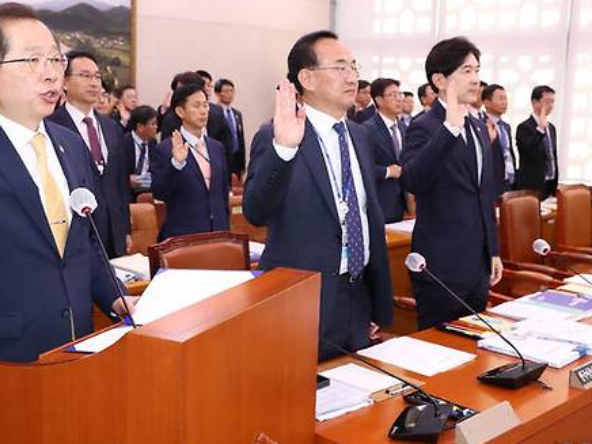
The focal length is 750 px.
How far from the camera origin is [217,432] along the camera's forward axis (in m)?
0.99

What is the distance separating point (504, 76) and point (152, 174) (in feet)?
18.7

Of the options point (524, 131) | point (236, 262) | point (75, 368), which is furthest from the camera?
point (524, 131)

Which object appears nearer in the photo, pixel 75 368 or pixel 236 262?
pixel 75 368

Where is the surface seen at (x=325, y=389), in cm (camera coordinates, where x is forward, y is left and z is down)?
(171, -7, 38)

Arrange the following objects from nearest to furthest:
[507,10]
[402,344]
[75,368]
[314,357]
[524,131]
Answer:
[75,368] → [314,357] → [402,344] → [524,131] → [507,10]

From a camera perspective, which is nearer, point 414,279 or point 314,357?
point 314,357

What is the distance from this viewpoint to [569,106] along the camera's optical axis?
26.5 ft

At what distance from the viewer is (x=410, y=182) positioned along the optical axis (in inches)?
111

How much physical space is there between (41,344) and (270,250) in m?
0.86

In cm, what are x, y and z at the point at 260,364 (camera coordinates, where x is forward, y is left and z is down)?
(109, 5, 21)

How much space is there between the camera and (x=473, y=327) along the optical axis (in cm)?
227

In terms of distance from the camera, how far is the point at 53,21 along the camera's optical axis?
7.79m

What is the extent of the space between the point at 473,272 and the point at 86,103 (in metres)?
2.06

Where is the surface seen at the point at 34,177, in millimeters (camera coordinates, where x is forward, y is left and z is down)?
(1618, 562, -96)

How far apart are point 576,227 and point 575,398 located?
9.75ft

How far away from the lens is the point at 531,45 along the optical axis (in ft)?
27.1

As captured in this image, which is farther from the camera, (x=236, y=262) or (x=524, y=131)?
(x=524, y=131)

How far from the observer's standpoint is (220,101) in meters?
8.88

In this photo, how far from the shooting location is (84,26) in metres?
8.05

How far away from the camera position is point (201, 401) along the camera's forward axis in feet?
3.10

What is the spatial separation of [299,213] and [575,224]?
2.80 metres

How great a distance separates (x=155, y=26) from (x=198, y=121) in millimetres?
5078
